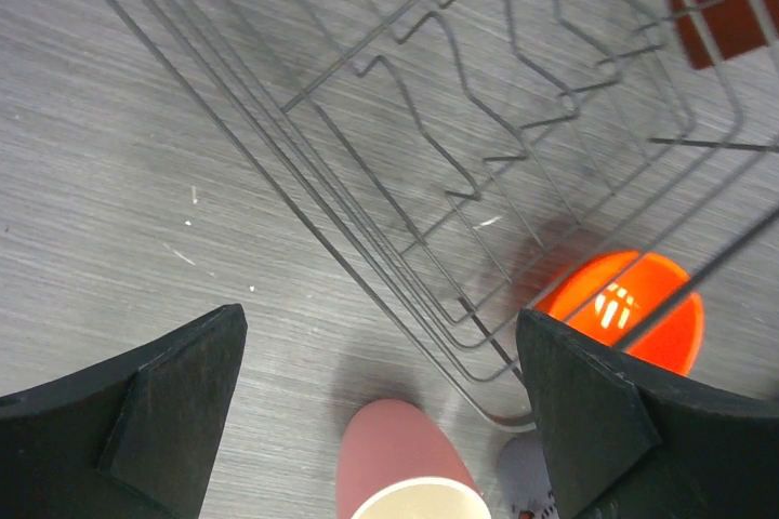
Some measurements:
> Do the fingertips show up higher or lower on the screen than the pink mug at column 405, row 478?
Higher.
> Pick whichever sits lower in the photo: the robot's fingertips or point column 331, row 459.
Point column 331, row 459.
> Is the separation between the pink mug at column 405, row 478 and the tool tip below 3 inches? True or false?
False.
